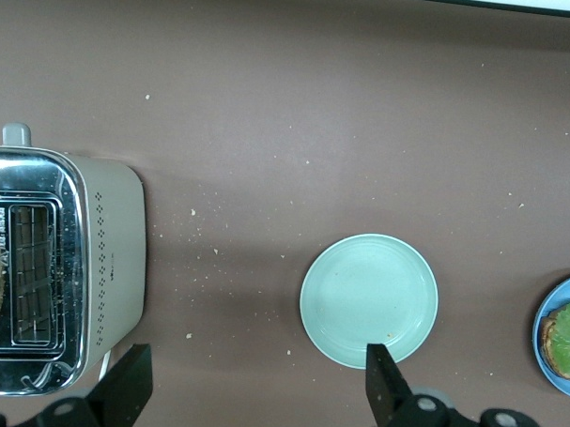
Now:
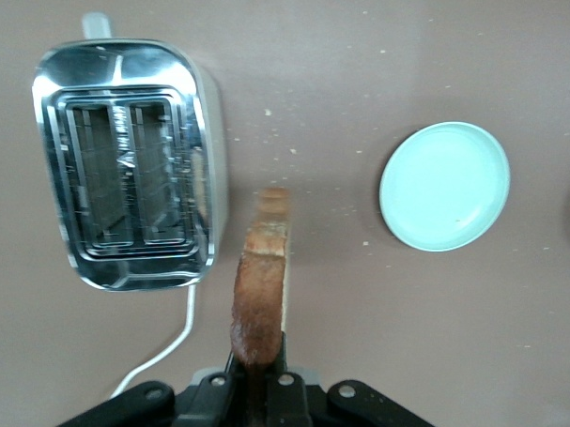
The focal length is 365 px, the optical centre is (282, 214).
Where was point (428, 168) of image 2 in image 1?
[354, 278]
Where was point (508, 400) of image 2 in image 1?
out of view
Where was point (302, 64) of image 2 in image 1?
[229, 169]
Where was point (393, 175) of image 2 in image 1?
[316, 282]
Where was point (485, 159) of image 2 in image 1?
[413, 272]
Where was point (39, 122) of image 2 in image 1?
out of view
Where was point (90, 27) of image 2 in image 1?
[5, 133]
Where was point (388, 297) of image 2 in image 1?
[314, 415]
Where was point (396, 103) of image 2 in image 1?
[321, 211]
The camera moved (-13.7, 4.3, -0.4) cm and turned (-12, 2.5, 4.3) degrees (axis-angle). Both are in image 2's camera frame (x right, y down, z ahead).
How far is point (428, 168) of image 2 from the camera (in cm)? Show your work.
In image 1: (354, 278)
Lens distortion: small
With the camera's turn undone = (354, 278) rotated by (12, -2.5, -4.3) degrees = (338, 196)
Disparity in x = 338 - 428 = -90 px
Pixels from centre = 338 - 282 = 56 px
Depth = (focal length * move right - pixels from centre * move ahead) / disparity = (365 * (-13.7) - 56 * (-0.4)) / (-90) = (-5000.5 - (-22.4)) / (-90) = -4978.1 / (-90) = 55.3 cm
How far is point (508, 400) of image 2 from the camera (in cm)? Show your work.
In image 1: out of view, so can't triangulate
Estimated depth ≈ 68.9 cm
